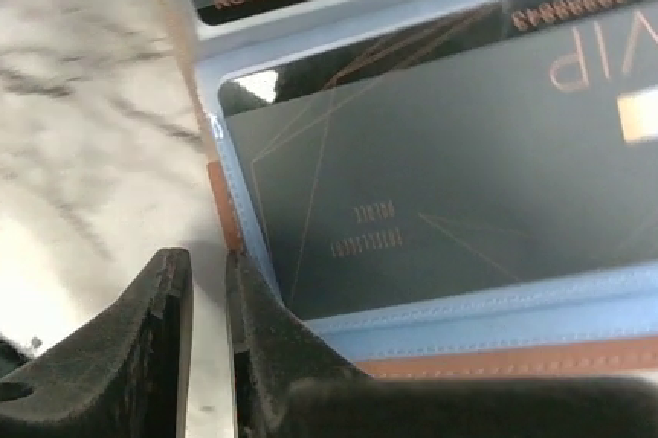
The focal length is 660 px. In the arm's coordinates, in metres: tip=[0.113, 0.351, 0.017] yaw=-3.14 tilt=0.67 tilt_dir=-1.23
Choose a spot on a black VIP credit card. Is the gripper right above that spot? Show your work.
Black VIP credit card: at (486, 151)
Going straight down, the gripper lands at: (216, 256)
Error right in the image ≈ 0.056 m
Error up in the image ≈ 0.030 m
Image right, in the arm's axes = (cos(yaw), sin(yaw)) = (cos(-3.14), sin(-3.14)) = (-1.000, -0.002)
Image up, in the arm's axes = (-sin(yaw), cos(yaw)) = (0.002, -1.000)
Move = error right * image right + error up * image up = 0.056 * (-1.000, -0.002) + 0.030 * (0.002, -1.000) = (-0.056, -0.030) m
Goal = tip + move = (0.113, 0.351) + (-0.056, -0.030) = (0.057, 0.321) m
Length of the move = sqrt((-0.056)^2 + (-0.030)^2) = 0.064 m
Lined up (within 0.02 m)? 0.064 >= 0.02, so no
